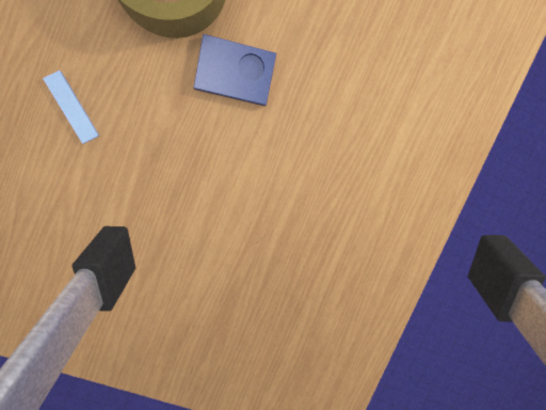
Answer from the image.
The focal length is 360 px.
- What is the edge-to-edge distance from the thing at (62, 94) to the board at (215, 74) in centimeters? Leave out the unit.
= 10
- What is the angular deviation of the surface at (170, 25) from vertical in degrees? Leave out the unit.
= 0
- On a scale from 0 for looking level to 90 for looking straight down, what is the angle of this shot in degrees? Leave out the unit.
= 78
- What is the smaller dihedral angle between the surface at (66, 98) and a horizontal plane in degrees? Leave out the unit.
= 0
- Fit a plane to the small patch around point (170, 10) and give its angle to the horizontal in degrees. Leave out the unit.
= 0
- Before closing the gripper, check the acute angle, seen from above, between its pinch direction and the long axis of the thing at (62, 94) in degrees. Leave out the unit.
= 62
